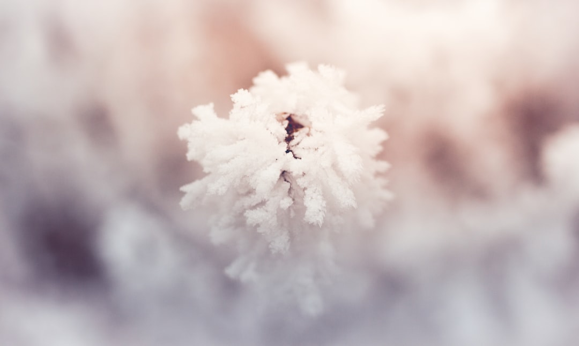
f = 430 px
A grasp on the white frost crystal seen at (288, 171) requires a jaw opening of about 1.1 inches.
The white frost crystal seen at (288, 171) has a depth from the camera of 2.1 inches.
